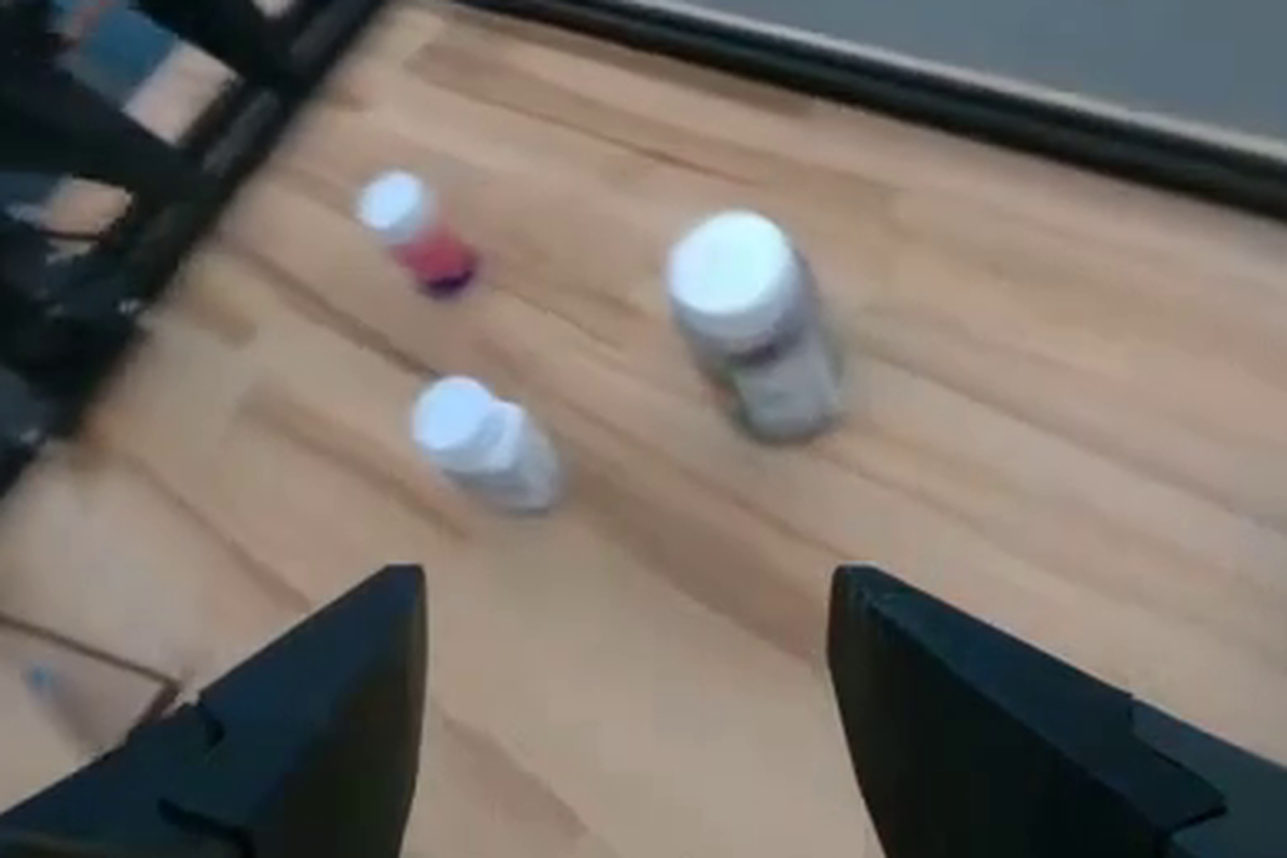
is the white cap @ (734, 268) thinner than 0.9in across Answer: No
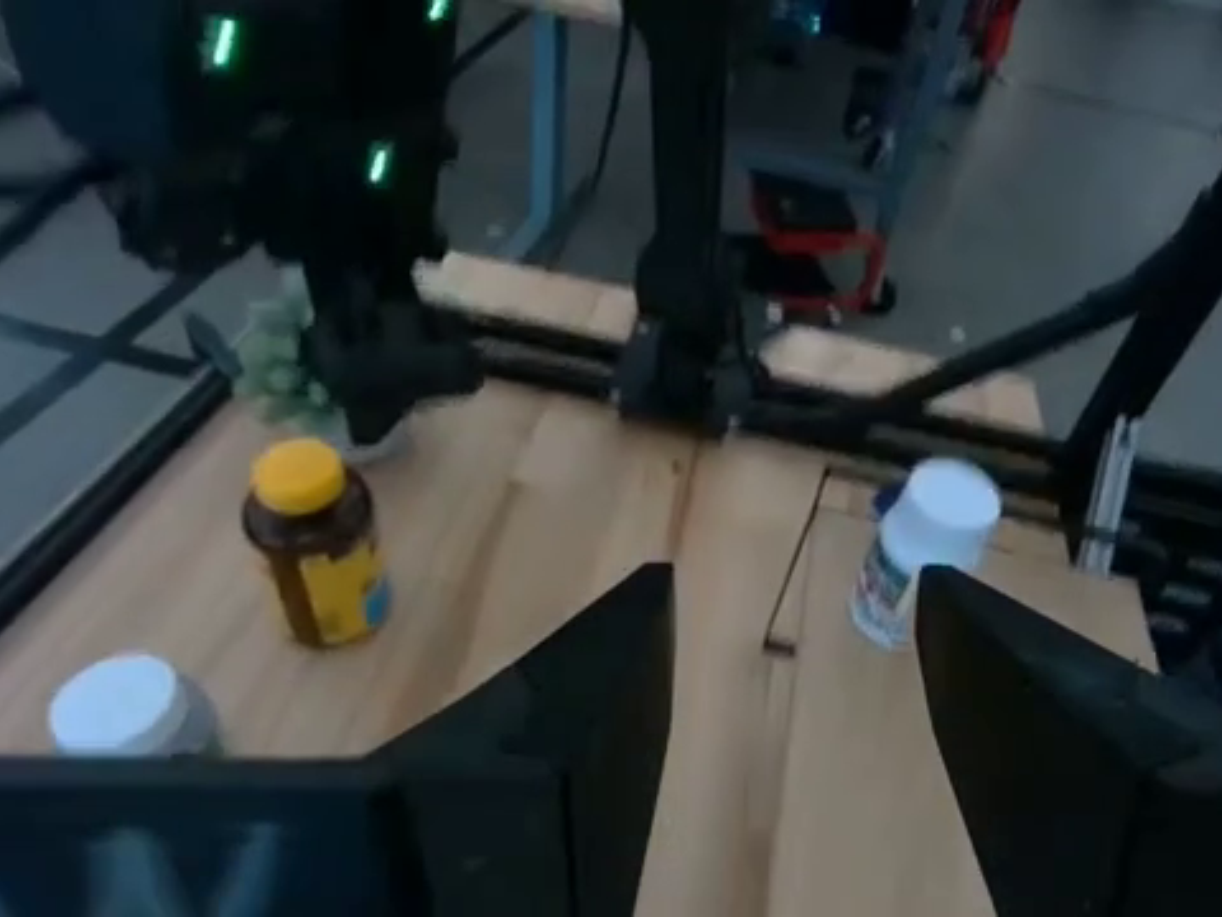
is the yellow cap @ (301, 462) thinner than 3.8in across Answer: Yes
